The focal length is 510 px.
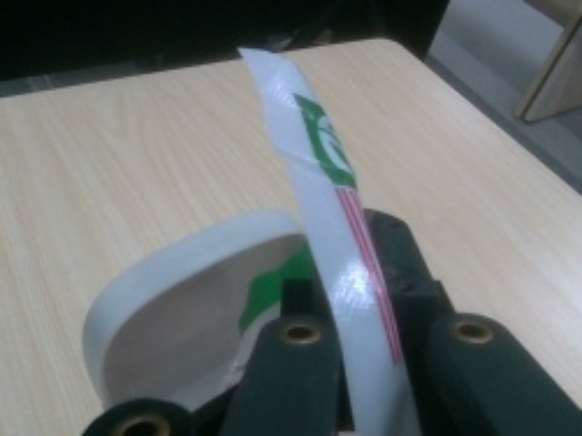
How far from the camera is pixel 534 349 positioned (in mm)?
346

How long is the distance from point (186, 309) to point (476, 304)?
282 mm

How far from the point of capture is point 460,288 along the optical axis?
0.370m

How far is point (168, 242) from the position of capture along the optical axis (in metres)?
0.357

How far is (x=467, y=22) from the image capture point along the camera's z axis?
6.901 ft

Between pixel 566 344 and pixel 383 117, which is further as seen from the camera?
pixel 383 117

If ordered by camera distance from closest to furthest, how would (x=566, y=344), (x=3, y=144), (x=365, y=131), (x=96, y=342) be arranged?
(x=96, y=342) < (x=566, y=344) < (x=3, y=144) < (x=365, y=131)

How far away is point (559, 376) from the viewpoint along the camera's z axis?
1.096 ft

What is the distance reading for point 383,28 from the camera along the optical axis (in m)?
1.285

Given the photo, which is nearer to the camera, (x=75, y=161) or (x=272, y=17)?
(x=75, y=161)

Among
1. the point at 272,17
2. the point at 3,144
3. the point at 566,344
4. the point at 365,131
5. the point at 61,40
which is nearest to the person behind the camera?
the point at 566,344

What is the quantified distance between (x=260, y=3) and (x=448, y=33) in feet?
4.411

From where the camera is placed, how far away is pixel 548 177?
478 mm

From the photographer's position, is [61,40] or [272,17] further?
[272,17]

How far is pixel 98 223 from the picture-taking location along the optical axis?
1.175 ft

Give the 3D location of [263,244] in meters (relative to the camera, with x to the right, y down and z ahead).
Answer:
(-0.007, 0.007, 0.138)

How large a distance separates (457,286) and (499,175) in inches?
6.00

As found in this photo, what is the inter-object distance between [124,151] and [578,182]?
1534mm

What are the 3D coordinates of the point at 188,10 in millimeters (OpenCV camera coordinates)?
(-183, -374, 911)

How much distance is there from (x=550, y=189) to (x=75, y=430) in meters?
0.434

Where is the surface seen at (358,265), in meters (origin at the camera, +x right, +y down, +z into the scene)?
(0.011, 0.008, 0.080)

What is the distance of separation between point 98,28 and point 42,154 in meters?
0.520

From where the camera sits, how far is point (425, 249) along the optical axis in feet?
1.285
